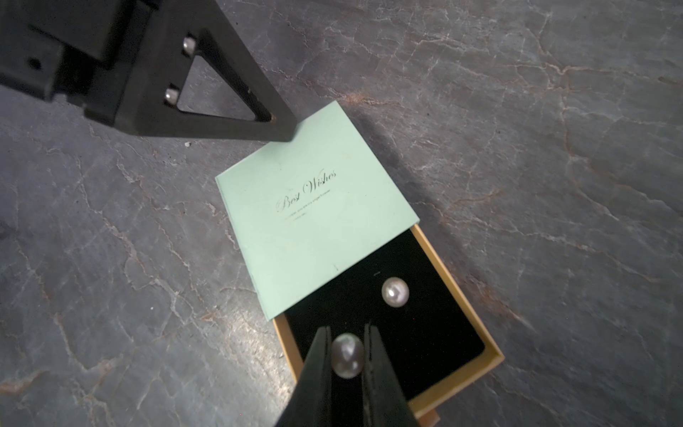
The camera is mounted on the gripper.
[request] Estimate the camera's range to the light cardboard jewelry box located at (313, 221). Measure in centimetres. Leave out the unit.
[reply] 13.1
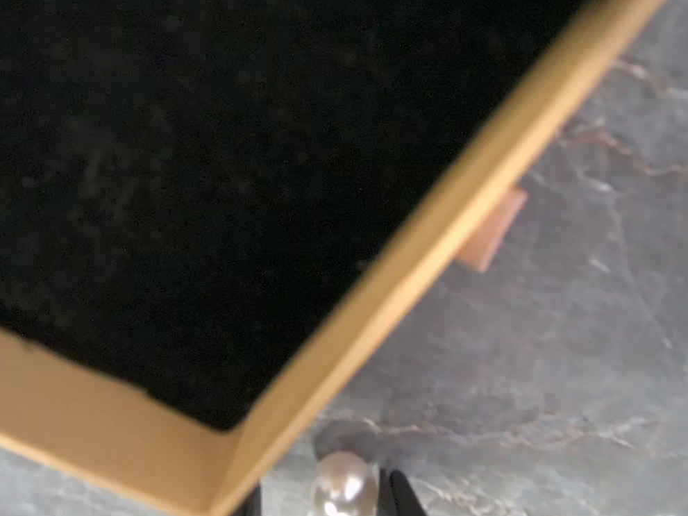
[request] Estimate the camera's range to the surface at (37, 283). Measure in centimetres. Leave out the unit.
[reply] 7.8
